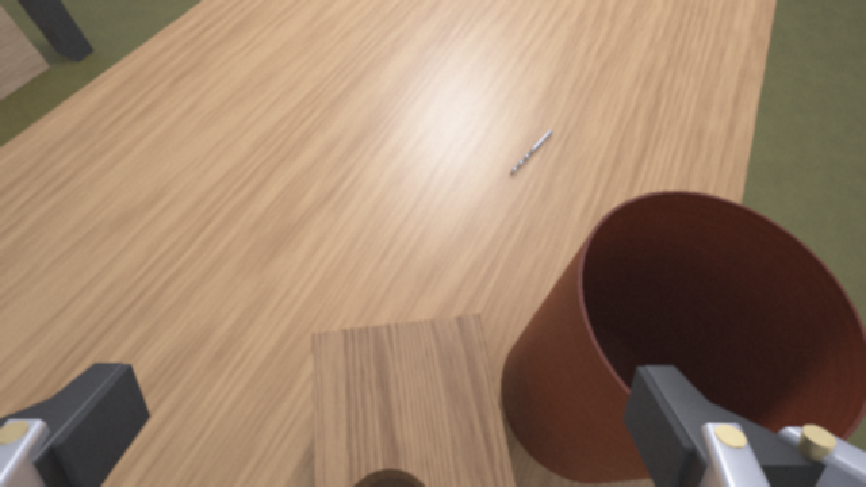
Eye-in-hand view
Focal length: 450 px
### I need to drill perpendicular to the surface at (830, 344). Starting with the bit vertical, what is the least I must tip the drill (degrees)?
90

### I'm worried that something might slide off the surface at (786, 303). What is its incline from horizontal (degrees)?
90

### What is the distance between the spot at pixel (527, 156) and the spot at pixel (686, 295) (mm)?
178

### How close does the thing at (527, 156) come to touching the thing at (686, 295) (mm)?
123

